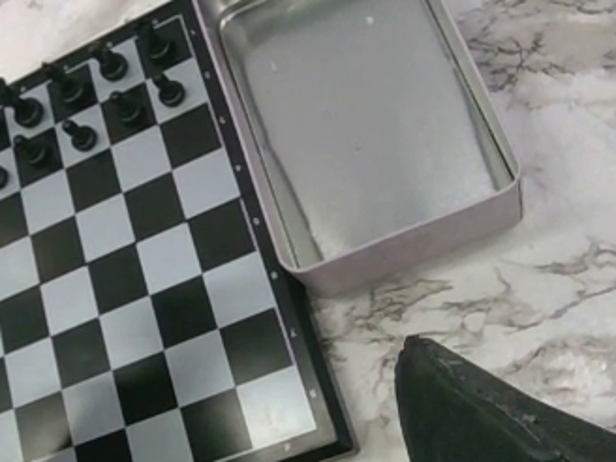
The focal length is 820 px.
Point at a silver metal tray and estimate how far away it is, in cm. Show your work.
Position in the image: (378, 154)
Opposite edges: (243, 135), (464, 45)
Size in pixels = √((464 - 243)² + (135 - 45)²) = 239 px
True size ≈ 12.4 cm
Depth = focal length · true size / size in pixels = 820 · 12.4 / 239 = 42.5 cm
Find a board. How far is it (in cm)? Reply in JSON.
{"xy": [134, 357], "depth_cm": 43.0}
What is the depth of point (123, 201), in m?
0.461
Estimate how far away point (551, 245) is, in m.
0.380
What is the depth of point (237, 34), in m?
0.479
